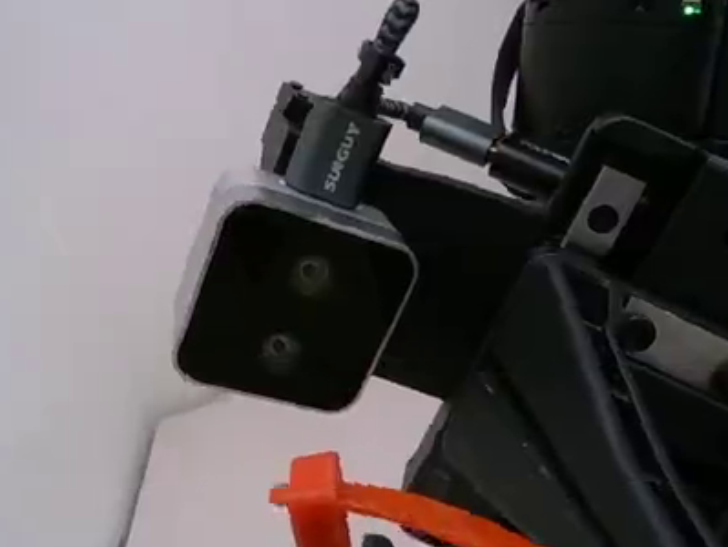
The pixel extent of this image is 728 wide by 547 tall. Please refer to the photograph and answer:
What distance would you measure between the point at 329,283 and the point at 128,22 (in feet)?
2.459

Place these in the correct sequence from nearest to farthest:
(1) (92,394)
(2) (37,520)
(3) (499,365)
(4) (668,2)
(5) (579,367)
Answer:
(5) (579,367), (3) (499,365), (4) (668,2), (2) (37,520), (1) (92,394)

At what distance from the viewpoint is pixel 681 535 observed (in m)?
0.087

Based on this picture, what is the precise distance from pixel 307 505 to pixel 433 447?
88 mm

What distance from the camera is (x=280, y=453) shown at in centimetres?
82.1

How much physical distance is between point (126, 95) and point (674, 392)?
31.49 inches

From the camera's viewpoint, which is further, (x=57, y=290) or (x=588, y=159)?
(x=57, y=290)

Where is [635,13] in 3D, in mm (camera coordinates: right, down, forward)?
(75, -72, 203)

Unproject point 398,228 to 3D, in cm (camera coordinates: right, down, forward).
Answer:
(0.7, -0.9, 15.5)

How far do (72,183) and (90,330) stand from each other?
7.27 inches

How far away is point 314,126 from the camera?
0.143 metres

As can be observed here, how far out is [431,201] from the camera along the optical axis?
0.154 m

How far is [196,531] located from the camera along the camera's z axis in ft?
2.412

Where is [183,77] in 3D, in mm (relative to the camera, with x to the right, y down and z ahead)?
(-207, -223, 823)

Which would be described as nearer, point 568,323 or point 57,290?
point 568,323

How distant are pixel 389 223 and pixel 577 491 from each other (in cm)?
7.1

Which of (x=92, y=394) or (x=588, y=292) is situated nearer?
(x=588, y=292)

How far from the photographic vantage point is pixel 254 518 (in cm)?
72.6

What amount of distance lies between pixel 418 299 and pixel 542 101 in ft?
0.304

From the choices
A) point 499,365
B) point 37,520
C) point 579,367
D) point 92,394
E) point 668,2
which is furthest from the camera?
point 92,394

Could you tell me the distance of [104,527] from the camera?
2.451ft

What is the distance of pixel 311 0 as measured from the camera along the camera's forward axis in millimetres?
811

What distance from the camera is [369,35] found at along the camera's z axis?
32.78 inches
